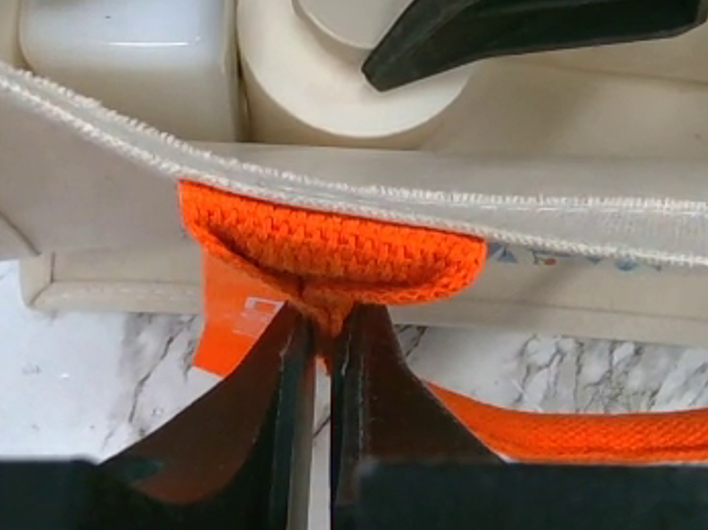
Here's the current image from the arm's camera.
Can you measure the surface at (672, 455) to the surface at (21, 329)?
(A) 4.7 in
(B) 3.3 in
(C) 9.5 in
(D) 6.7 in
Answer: C
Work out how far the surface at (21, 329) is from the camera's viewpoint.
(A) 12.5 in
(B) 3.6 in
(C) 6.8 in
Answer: A
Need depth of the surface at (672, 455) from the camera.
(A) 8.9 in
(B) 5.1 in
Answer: A
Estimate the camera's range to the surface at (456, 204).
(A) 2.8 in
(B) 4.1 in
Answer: B
